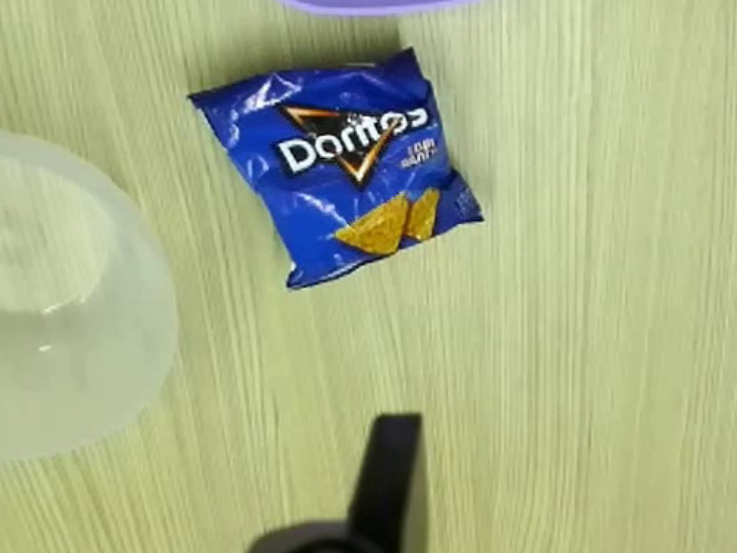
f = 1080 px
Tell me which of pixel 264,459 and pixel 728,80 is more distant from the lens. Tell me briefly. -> The more distant is pixel 264,459.
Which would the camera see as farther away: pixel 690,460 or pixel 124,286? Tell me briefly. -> Pixel 690,460 lies farther out.
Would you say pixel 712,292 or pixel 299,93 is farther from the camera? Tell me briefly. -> Pixel 712,292 is the farther one.
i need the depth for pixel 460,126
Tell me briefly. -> It's about 663 millimeters away.
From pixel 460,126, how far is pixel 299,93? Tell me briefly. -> I get 112 millimeters.
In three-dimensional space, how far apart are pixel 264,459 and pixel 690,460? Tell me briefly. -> Estimated: 328 millimeters.
